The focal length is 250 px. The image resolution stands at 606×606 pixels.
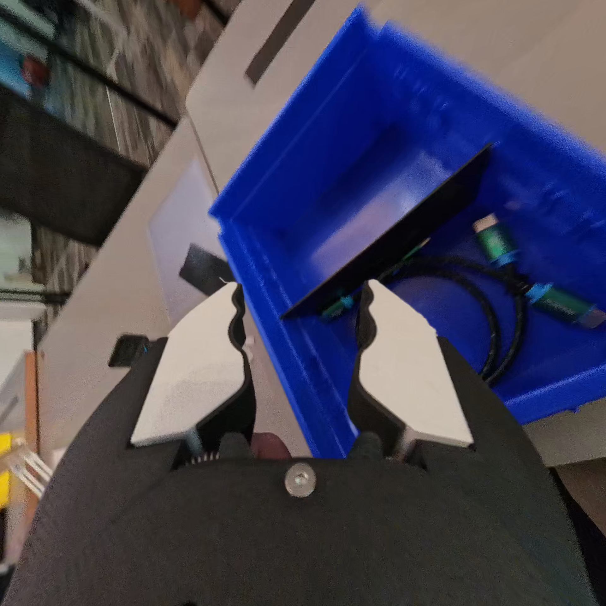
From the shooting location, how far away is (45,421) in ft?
3.113

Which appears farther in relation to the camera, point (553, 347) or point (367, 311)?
point (553, 347)

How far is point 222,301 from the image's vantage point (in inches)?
4.24

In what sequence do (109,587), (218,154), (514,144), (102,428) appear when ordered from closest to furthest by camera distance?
(109,587) → (102,428) → (514,144) → (218,154)

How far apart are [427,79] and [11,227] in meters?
6.265

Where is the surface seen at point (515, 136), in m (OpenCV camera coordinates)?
(0.115, -0.090, 0.138)

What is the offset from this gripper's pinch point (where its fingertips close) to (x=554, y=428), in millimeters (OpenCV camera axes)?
(181, 100, 40)

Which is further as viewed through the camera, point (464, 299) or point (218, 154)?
point (218, 154)

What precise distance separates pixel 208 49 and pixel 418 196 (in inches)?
94.41

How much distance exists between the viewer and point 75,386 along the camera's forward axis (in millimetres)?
786

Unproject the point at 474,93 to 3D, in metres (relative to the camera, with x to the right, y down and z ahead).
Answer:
(0.097, -0.118, 0.144)

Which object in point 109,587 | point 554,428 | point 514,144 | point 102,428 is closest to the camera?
point 109,587

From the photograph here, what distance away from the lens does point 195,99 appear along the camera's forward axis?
51.0 centimetres

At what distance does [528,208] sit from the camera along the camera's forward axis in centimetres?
16.8

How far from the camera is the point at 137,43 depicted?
8.359ft

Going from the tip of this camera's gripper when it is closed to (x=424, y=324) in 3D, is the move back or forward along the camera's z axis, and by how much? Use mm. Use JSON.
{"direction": "back", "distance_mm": 48}

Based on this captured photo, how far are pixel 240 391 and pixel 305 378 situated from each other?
0.501 feet

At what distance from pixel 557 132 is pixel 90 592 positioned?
21.0 centimetres

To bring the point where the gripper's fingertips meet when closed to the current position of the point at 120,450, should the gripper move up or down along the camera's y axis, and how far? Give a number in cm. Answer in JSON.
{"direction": "down", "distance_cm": 4.3}

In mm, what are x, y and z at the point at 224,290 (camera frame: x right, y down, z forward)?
(-35, -6, 115)

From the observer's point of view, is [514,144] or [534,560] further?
[514,144]

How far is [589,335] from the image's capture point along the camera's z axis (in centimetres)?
17.6

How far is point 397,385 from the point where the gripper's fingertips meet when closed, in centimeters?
8.3

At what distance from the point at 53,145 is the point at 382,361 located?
1123mm

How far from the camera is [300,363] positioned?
0.221 metres

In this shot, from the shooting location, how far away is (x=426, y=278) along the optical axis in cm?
23.8

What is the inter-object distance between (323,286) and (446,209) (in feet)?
0.379
